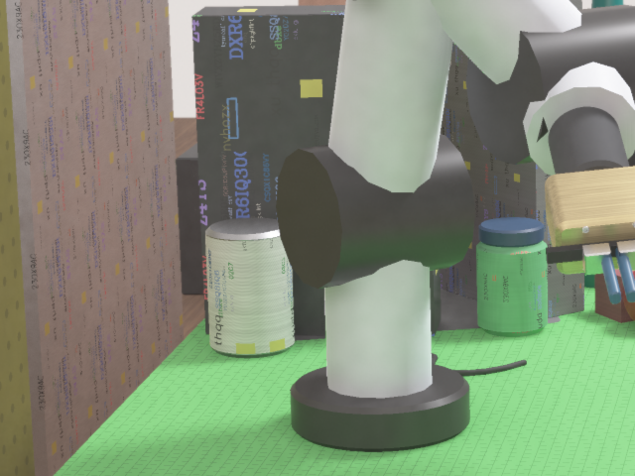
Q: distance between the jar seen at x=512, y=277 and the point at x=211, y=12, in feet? approx 1.2 feet
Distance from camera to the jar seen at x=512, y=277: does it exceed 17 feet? no
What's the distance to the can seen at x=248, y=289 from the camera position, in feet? 6.9 feet or so.
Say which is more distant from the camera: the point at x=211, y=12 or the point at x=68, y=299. Looks like the point at x=68, y=299.
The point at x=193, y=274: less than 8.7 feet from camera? no
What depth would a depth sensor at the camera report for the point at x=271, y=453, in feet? Its depth is about 6.1 feet.
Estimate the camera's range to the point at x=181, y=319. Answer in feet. Looks like 13.1 feet.
